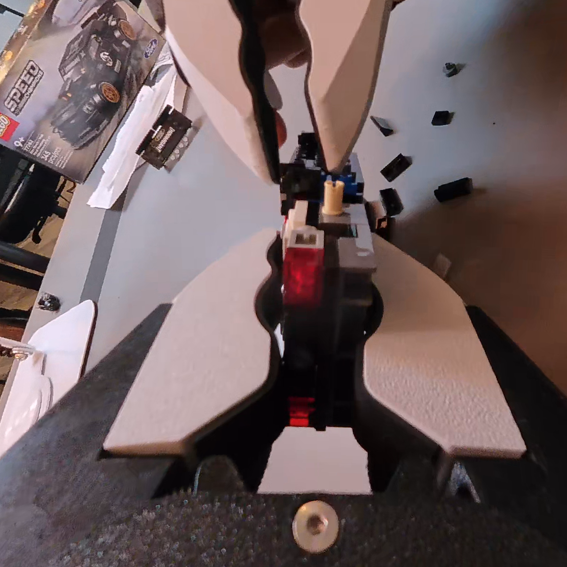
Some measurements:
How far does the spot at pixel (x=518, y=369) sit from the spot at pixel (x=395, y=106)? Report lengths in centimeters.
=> 21.0 centimeters
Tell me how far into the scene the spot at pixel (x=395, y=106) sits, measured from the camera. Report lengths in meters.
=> 0.234 meters
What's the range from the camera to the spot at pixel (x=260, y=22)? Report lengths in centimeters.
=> 15.4 centimeters
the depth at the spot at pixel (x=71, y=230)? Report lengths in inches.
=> 23.0 inches
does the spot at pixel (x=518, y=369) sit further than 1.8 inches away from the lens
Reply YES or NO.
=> YES
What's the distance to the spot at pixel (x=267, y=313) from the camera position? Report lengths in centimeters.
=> 10.1 centimeters
